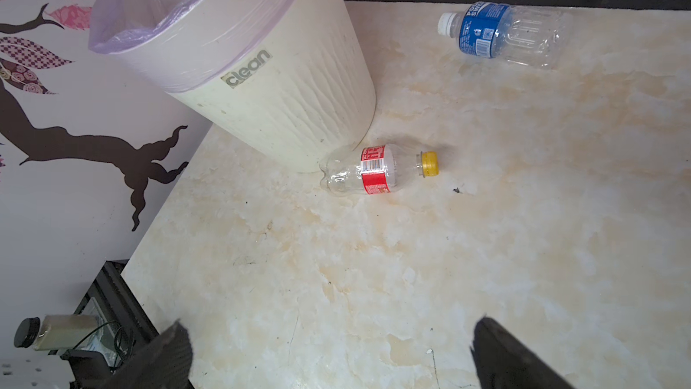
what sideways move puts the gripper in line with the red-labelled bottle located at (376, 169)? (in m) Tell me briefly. Best guess: 0.063 meters right.
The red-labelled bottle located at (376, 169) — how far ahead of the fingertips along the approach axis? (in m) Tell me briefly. 0.273 meters ahead.
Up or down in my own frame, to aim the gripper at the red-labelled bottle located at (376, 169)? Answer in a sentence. It's down.
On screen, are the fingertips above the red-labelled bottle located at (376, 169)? No.
